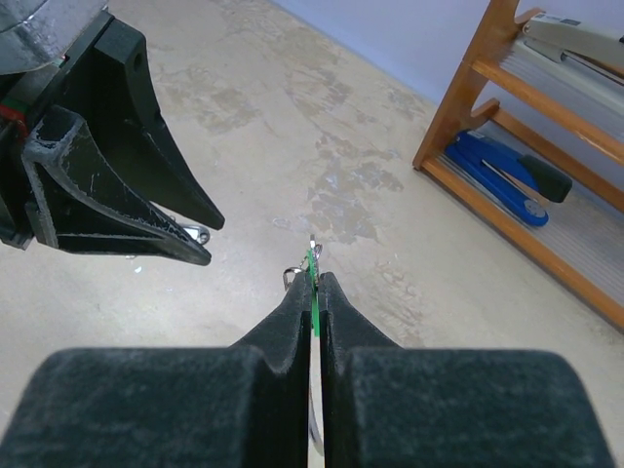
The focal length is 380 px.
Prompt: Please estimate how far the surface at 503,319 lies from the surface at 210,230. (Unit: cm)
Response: about 32.0 cm

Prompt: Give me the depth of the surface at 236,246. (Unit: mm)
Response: about 396 mm

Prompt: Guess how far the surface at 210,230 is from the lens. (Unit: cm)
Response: about 40.2 cm

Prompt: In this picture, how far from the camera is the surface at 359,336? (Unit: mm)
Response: about 85 mm

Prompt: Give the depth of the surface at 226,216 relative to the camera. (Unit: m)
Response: about 0.414 m

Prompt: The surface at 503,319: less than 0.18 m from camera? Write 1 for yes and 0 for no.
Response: 0

